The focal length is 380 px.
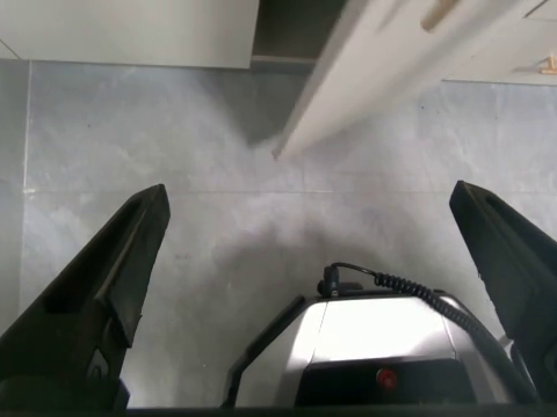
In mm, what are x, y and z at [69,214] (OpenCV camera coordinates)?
(-422, 13, 762)

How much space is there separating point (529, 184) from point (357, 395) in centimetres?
69.5

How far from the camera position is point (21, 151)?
74.0 centimetres

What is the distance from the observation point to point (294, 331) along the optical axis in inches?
22.68

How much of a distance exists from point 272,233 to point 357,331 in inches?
11.98

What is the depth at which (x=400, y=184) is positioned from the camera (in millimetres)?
868

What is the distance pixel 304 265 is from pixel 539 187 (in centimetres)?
61.7

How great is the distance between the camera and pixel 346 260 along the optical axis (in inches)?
32.75

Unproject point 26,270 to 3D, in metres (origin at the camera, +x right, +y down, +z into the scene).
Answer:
(-0.492, 0.121, 0.734)

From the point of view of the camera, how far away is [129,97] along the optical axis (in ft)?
2.625

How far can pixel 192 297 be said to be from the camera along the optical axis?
0.785 meters

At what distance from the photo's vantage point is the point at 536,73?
768 millimetres

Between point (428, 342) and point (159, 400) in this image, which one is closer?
point (428, 342)

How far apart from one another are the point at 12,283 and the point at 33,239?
9.0 cm

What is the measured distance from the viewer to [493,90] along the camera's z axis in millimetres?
919

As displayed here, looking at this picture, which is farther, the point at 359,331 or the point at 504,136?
the point at 504,136

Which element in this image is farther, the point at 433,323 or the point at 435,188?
the point at 435,188

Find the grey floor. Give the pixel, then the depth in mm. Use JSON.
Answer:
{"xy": [238, 220], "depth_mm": 813}
